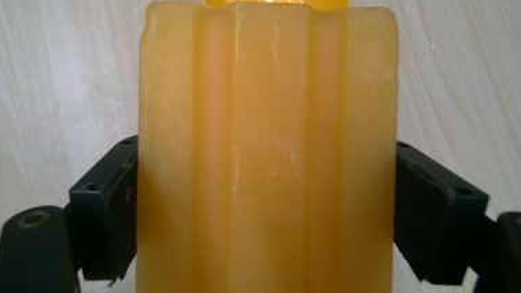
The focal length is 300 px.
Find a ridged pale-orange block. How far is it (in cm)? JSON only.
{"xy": [268, 148], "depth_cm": 7.4}
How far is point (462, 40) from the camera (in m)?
0.221
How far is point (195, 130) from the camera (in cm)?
7.6
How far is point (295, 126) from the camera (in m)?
0.074
